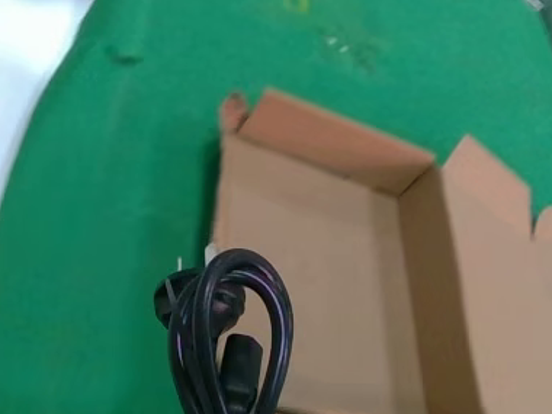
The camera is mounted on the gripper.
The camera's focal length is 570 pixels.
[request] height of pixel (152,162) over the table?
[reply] Its height is 0.0 centimetres.
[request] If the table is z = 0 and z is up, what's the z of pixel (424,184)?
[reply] It's 3.5 centimetres up.
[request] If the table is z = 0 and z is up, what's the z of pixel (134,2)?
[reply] Its height is 2.4 centimetres.
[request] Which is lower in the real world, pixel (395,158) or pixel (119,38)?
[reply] It's pixel (119,38).
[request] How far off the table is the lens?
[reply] The camera is at 34.4 centimetres.
